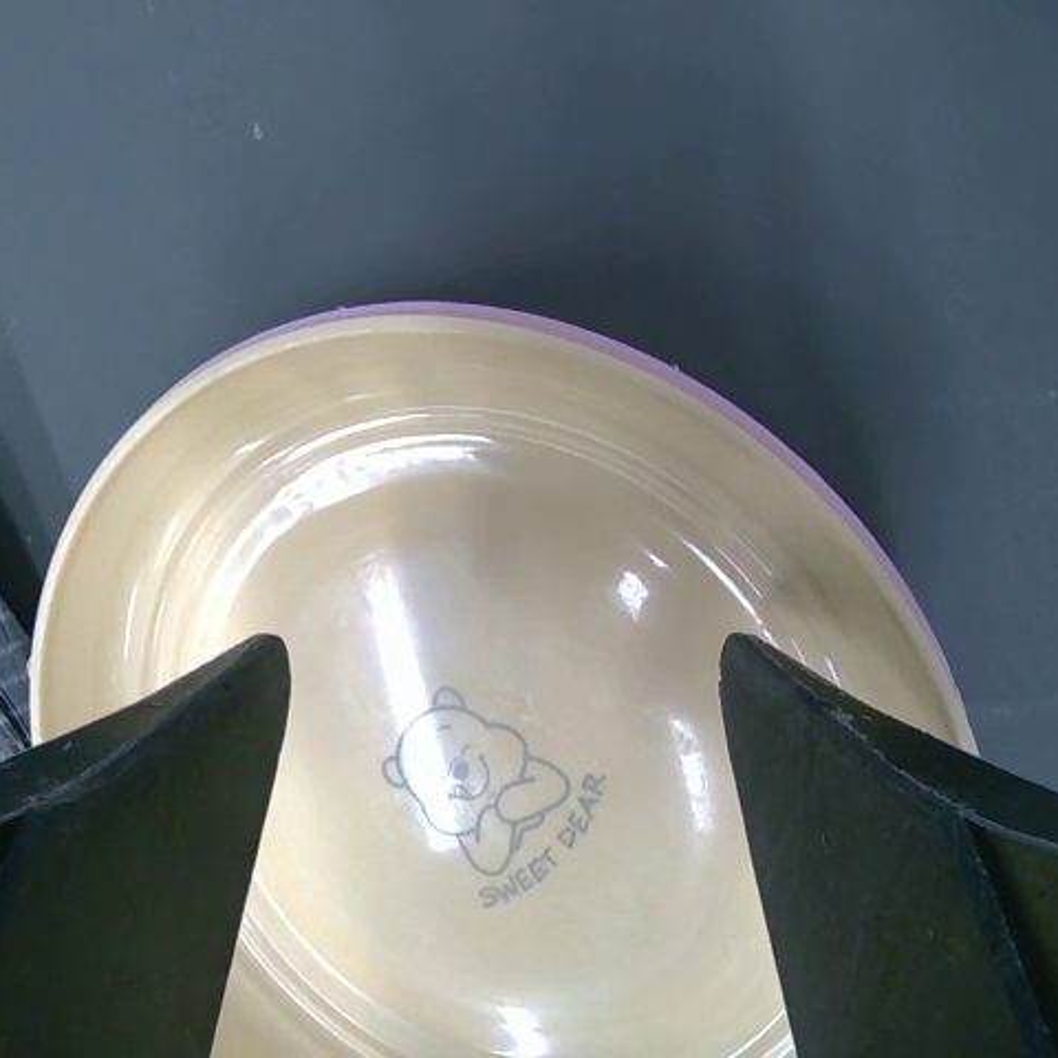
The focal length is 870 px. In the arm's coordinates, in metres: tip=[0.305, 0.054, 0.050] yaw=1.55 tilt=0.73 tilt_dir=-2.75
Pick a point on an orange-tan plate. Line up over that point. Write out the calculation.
Orange-tan plate: at (481, 552)
Going straight down, the gripper lands at: (544, 615)
Offset right in the image: about -0.013 m
Offset up in the image: about 0.012 m
Image right, in the arm's axes = (cos(yaw), sin(yaw)) = (cos(1.55), sin(1.55)) = (0.021, 1.000)
Image up, in the arm's axes = (-sin(yaw), cos(yaw)) = (-1.000, 0.021)
Move = offset right * image right + offset up * image up = -0.013 * (0.021, 1.000) + 0.012 * (-1.000, 0.021) = (-0.012, -0.013) m
Goal = tip + move = (0.305, 0.054) + (-0.012, -0.013) = (0.293, 0.041) m
Distance to move = sqrt((-0.012)^2 + (-0.013)^2) = 0.018 m
Lined up before the move (within 0.02 m)? 0.018 < 0.02, so yes
